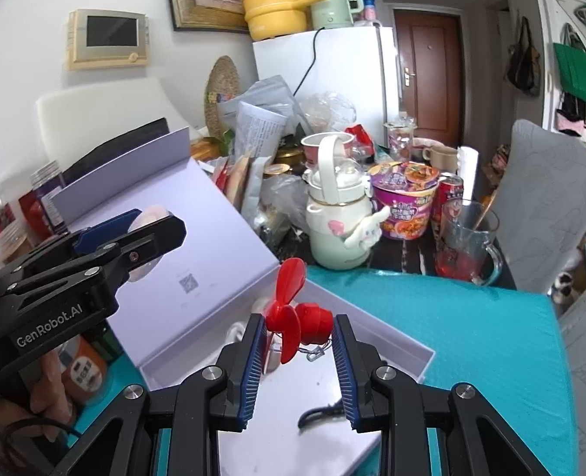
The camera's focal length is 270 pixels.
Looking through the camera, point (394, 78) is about 75.7 centimetres away.
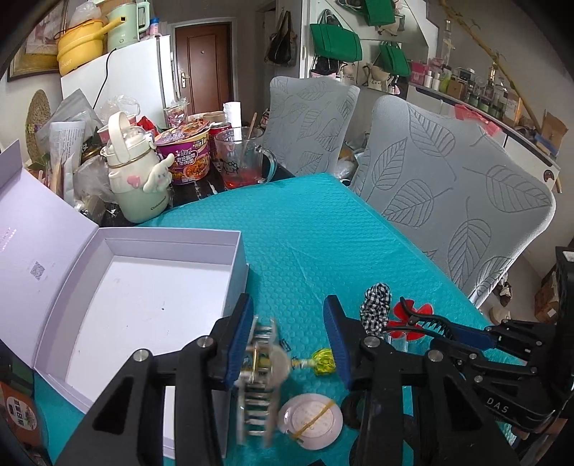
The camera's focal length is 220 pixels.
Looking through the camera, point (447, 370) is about 5.4 centimetres away.
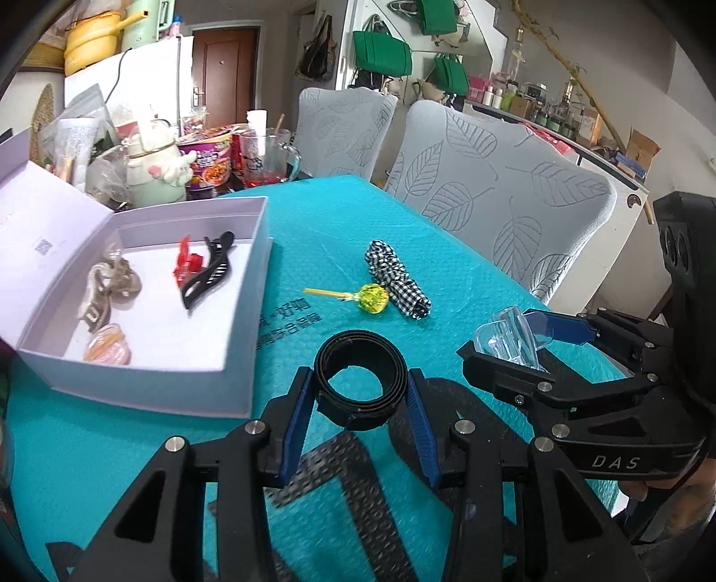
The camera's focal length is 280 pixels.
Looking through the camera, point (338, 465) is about 14.8 centimetres away.
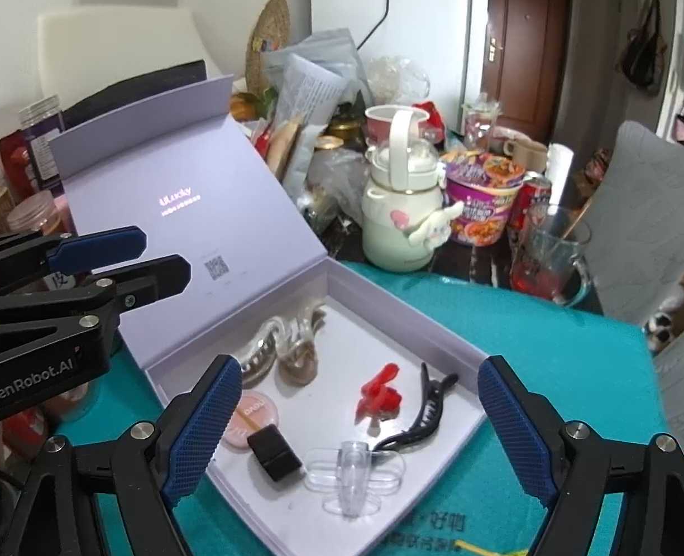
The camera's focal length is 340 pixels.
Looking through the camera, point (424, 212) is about 37.2 centimetres away.
